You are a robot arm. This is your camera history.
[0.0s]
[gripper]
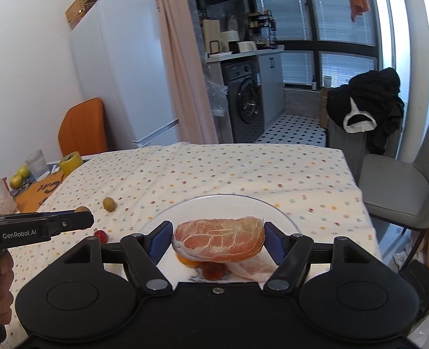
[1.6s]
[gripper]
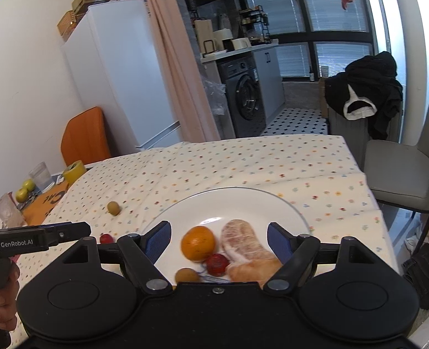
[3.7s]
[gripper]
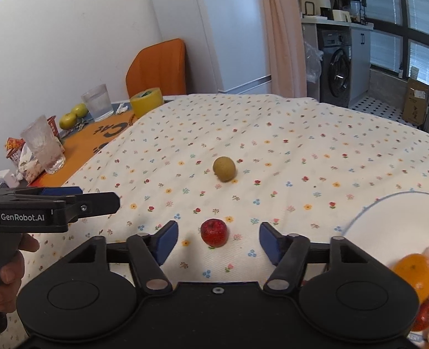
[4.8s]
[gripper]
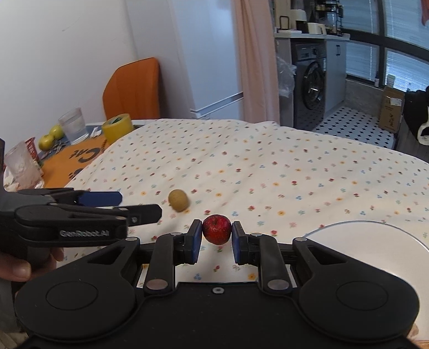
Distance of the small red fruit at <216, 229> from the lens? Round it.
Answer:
Approximately 0.13 m
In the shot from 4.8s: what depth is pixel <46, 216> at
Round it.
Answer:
Approximately 0.10 m
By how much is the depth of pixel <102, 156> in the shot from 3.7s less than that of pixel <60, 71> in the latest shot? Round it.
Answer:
0.49 m
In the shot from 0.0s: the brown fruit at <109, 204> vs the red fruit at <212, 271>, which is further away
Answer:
The brown fruit
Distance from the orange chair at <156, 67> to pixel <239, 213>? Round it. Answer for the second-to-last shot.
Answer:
Approximately 1.05 m
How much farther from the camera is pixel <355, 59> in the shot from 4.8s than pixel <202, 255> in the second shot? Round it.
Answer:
1.54 m
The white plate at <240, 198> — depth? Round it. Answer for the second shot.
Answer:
Approximately 0.27 m
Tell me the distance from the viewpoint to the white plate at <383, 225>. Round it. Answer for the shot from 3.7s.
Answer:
Approximately 0.12 m
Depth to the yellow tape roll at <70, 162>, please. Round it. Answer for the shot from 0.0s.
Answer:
Approximately 0.52 m
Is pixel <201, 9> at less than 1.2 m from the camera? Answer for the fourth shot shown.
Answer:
Yes
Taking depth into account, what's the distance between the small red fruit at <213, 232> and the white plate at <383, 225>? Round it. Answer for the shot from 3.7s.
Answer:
Approximately 0.14 m
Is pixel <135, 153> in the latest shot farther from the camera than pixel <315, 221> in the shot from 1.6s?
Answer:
Yes
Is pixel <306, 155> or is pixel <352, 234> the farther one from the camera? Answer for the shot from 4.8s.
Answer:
Pixel <306, 155>
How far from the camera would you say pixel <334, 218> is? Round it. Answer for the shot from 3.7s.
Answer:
Approximately 0.17 m
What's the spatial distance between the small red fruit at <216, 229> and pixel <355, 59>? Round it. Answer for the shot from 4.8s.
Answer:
Approximately 2.74 m
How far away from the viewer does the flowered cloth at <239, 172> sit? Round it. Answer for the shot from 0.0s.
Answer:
Approximately 0.39 m
